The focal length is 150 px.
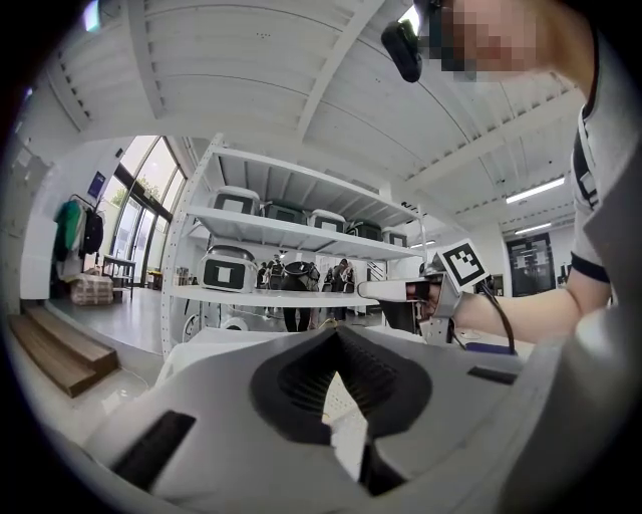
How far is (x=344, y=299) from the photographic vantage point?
33.68 inches

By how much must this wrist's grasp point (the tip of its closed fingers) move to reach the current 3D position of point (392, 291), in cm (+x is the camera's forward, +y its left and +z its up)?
(9.7, -8.5, 0.1)

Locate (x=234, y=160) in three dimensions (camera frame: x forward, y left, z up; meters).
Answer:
(0.787, 0.610, 0.616)

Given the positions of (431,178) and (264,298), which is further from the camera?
(431,178)

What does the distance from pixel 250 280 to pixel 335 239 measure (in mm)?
563

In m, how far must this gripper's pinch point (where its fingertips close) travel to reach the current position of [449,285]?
0.163

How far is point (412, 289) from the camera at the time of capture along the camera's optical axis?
198 millimetres

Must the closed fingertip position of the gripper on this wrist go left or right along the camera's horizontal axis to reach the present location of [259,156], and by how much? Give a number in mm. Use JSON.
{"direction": "left", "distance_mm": 436}

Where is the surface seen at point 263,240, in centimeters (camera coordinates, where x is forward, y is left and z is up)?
(112.9, 51.4, 11.8)

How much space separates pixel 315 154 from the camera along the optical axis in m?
1.601

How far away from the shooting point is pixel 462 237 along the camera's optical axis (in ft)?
12.610

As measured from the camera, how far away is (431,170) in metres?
1.816

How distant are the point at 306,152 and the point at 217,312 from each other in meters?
2.651

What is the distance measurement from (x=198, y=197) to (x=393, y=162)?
20.632ft

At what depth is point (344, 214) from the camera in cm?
152.1

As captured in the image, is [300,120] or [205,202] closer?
[300,120]

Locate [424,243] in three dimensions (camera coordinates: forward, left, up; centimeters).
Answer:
(137.7, -96.9, 12.0)

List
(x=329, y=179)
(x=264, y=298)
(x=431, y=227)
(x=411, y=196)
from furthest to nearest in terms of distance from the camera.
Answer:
1. (x=431, y=227)
2. (x=411, y=196)
3. (x=329, y=179)
4. (x=264, y=298)

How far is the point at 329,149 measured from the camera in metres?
1.669

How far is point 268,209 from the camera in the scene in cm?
90.2

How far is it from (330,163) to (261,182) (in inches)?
42.01

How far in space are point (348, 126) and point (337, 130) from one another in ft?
0.443

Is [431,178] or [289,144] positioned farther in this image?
[431,178]

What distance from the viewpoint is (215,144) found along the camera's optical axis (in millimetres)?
663

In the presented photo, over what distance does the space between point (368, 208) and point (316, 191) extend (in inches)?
20.26

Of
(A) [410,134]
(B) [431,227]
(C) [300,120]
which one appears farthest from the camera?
(B) [431,227]

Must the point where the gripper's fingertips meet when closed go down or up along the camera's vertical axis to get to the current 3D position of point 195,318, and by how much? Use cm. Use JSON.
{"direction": "down", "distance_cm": 46.6}
